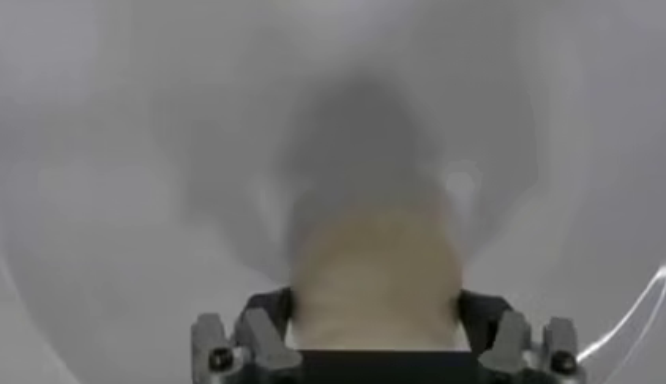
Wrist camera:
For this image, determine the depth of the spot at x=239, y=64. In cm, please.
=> About 23.2 centimeters from the camera.
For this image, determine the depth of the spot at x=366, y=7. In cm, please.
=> About 23.4 centimeters from the camera.
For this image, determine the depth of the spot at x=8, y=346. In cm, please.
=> About 23.6 centimeters from the camera.
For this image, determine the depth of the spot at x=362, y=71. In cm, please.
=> About 23.6 centimeters from the camera.
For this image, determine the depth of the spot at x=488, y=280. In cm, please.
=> About 24.3 centimeters from the camera.
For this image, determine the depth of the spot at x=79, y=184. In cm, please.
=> About 23.1 centimeters from the camera.
